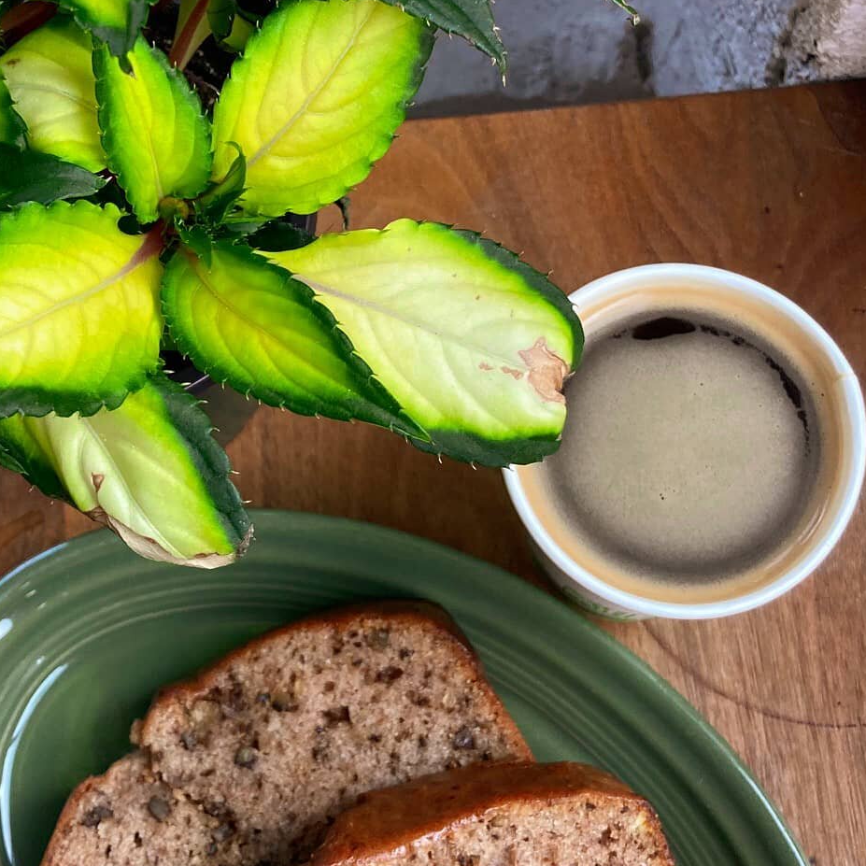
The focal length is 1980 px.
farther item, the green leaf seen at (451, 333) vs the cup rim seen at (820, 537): the cup rim
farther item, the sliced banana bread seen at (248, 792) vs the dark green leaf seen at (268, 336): the sliced banana bread
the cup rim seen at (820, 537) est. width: 3.3 inches
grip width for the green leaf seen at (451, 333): 1.4 inches
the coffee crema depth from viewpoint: 18.9 inches
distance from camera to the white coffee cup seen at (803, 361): 18.8 inches
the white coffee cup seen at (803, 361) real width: 3.3 inches
